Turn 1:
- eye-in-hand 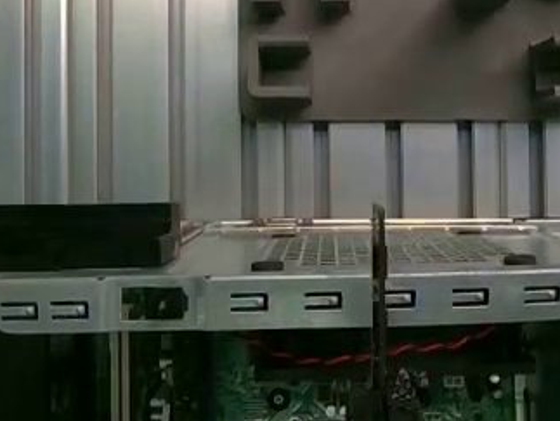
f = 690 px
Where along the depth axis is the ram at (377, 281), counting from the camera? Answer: approx. 18.6 cm
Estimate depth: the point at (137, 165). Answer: approx. 38.1 cm
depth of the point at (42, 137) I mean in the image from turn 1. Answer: approx. 38.4 cm
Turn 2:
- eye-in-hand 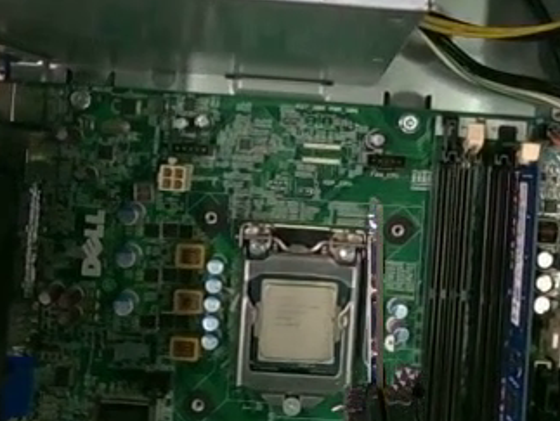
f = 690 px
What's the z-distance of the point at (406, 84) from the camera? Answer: approx. 28.1 cm
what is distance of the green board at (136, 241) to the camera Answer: approx. 28.3 cm
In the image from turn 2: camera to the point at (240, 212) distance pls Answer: approx. 27.9 cm
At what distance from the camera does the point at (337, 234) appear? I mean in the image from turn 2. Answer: approx. 27.5 cm
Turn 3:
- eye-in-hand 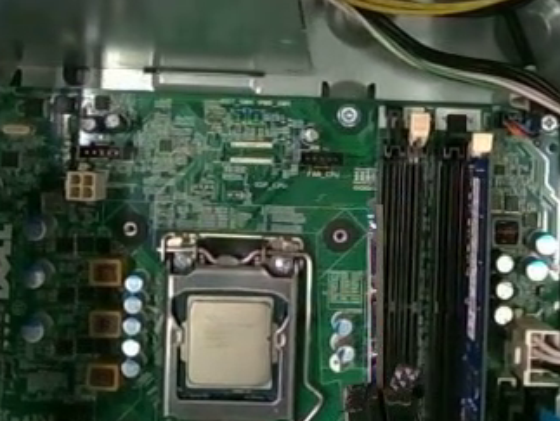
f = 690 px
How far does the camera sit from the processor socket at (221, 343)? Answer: approx. 24.8 cm
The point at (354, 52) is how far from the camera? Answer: approx. 25.2 cm
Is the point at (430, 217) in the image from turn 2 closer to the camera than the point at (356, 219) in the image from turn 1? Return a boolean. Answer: true
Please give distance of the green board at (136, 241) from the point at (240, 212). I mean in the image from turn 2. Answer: approx. 4.3 cm
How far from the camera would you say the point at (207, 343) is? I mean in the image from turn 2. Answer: approx. 27.7 cm
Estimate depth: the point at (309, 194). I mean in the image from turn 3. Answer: approx. 24.8 cm
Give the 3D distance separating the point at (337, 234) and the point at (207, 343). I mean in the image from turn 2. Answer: approx. 6.6 cm
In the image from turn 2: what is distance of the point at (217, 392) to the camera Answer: approx. 28.5 cm
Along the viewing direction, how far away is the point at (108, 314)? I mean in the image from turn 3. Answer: approx. 24.7 cm
